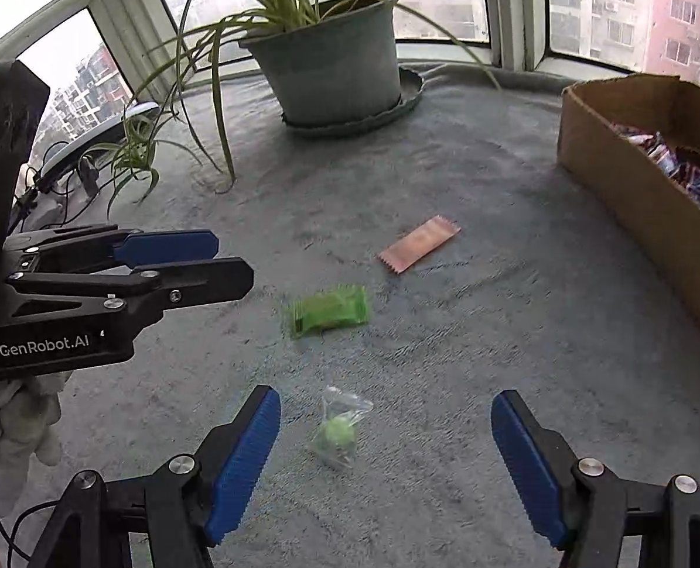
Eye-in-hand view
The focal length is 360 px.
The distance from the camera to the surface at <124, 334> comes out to 9.5 centimeters.
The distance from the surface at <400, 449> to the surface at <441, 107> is 30.2 centimeters.
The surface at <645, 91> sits 19.0 centimeters from the camera.
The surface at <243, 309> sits 22.7 centimeters from the camera.
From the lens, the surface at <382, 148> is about 29.2 centimeters away.
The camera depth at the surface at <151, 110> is 49.5 centimeters.
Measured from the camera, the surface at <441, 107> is 31.2 centimeters away.
